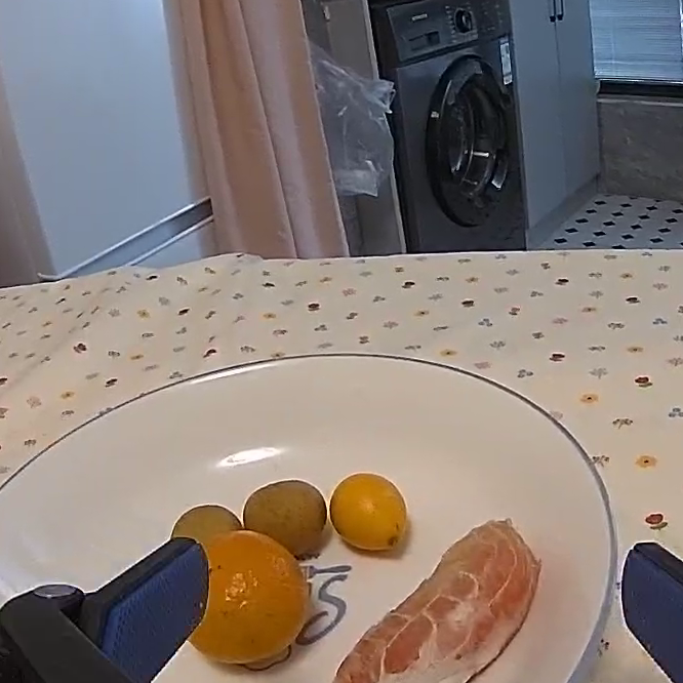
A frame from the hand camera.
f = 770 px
I'm about to grab the small yellow citrus at [369, 512]. How wide is it? In centimetres, please. Format: JSON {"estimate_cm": 2.5}
How far away does the white plate sit from the point where this was shot? In centimetres, please. Format: JSON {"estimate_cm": 25.7}
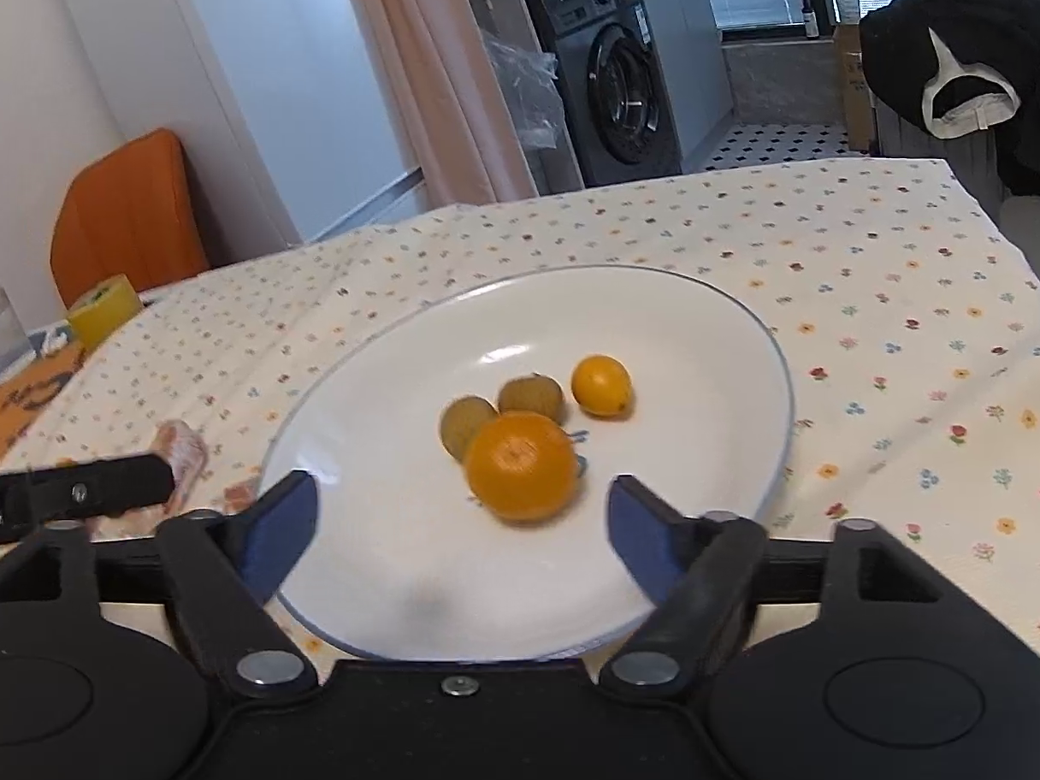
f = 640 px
I'm about to grab the orange at [519, 459]. How wide is it? In centimetres, please. Format: JSON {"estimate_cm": 4.1}
How far away does the brownish round fruit at [467, 413] sit from the point where this was shot? In centimetres, please. Format: JSON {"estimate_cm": 25.7}
